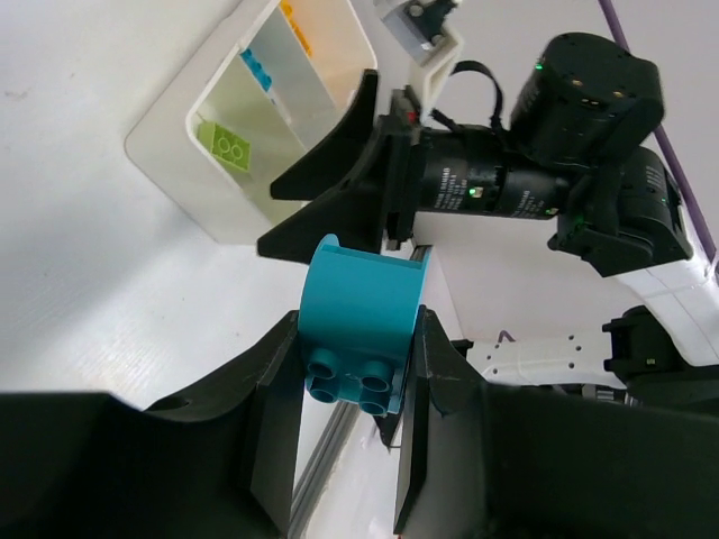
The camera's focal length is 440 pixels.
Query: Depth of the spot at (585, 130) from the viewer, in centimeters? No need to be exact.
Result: I'd say 24 centimeters.
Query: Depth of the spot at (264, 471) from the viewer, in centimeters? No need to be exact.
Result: I'd say 9 centimeters.
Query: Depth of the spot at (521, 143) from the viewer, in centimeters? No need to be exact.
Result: I'd say 26 centimeters.
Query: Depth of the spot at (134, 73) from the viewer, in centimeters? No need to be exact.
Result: I'd say 36 centimeters.
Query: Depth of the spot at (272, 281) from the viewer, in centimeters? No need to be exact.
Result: I'd say 49 centimeters.
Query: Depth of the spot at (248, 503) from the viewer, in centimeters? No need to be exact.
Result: I'd say 8 centimeters.
